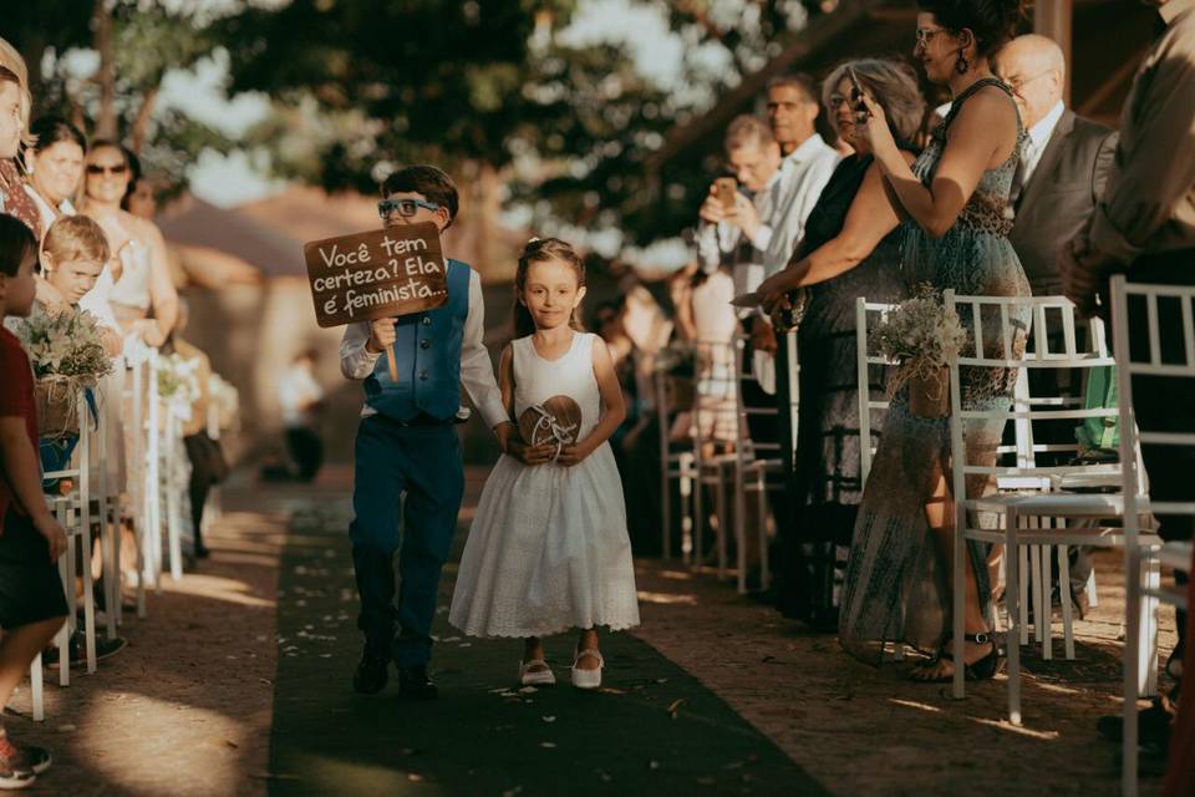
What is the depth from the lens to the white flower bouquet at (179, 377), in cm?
1117.2
